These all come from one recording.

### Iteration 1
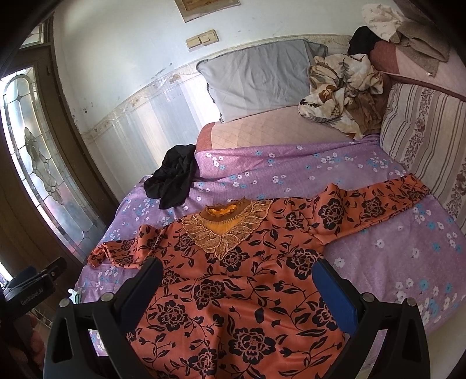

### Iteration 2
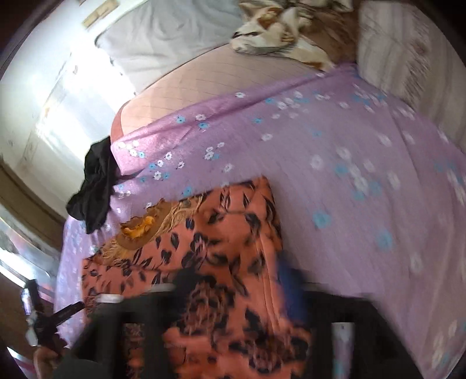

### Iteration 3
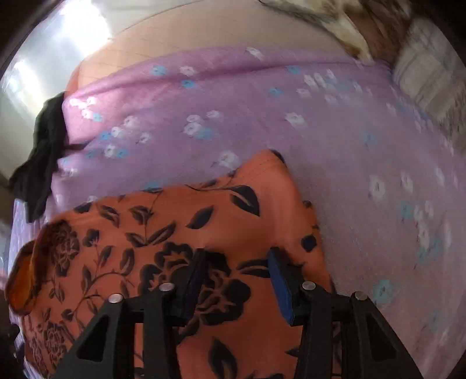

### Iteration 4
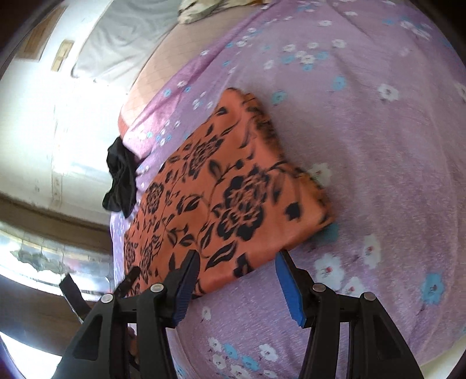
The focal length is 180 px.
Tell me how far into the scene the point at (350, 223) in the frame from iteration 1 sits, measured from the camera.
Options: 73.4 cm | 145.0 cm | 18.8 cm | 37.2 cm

37.2 cm

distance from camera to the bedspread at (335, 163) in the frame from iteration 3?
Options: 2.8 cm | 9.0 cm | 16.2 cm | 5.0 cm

16.2 cm

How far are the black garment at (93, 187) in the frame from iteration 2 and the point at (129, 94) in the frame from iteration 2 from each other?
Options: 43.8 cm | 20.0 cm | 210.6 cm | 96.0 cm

43.8 cm

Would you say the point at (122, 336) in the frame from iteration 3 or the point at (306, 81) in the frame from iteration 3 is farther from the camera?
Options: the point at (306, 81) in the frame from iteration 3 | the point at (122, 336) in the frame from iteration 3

the point at (306, 81) in the frame from iteration 3

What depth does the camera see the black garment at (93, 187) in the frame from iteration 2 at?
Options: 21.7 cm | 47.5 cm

47.5 cm

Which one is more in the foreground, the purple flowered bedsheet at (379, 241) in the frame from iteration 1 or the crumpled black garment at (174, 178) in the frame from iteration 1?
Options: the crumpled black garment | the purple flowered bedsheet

the purple flowered bedsheet

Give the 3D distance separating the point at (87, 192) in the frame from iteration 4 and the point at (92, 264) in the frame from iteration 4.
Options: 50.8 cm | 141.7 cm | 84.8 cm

50.8 cm

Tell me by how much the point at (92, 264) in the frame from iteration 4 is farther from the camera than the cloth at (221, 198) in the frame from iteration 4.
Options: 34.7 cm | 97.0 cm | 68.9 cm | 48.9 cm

68.9 cm

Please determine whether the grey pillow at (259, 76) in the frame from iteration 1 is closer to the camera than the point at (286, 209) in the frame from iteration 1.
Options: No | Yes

No

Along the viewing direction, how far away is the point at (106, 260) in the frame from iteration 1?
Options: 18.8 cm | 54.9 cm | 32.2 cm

54.9 cm

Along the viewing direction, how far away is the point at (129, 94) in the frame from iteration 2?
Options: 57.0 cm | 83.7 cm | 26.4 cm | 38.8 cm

57.0 cm

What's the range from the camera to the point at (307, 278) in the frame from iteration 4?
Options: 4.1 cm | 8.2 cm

8.2 cm

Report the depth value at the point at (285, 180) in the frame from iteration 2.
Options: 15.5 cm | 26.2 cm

26.2 cm

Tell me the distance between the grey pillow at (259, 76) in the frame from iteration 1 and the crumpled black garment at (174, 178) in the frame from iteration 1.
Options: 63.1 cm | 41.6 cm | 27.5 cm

63.1 cm

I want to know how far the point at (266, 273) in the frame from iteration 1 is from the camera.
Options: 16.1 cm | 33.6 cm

33.6 cm

